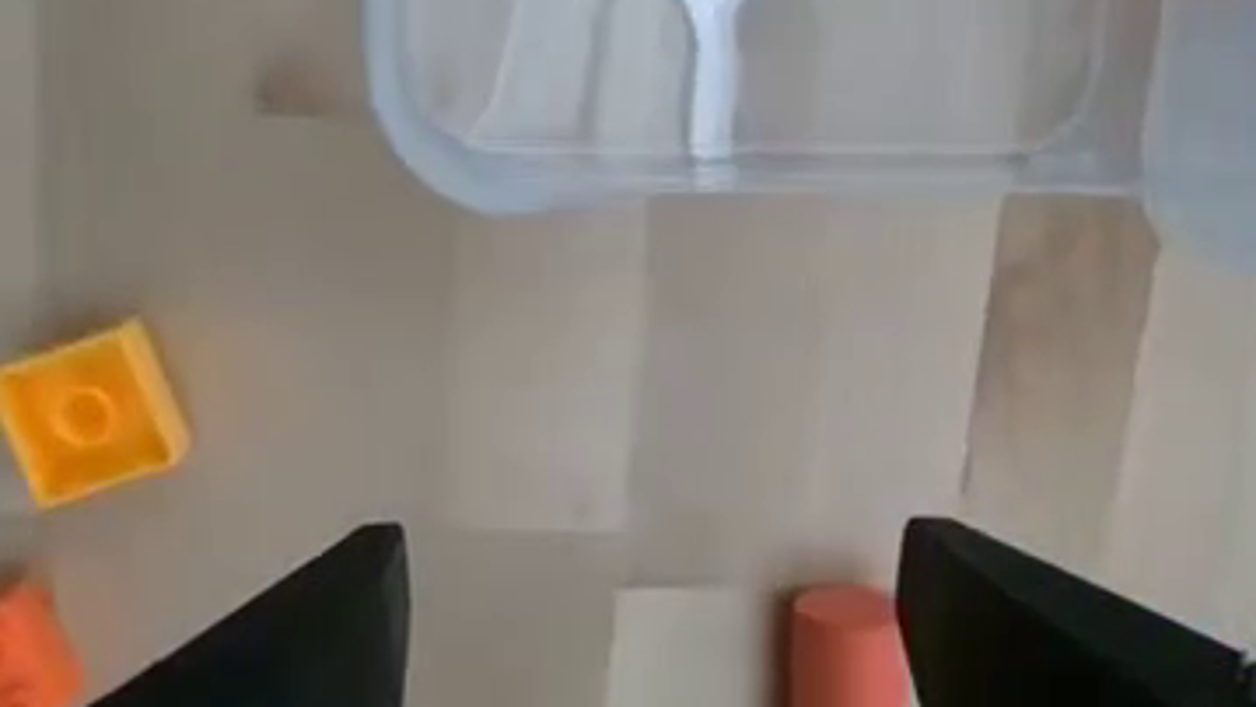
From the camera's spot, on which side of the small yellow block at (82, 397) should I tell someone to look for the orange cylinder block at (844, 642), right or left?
Right.
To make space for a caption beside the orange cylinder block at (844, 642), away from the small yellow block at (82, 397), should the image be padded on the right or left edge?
Right.
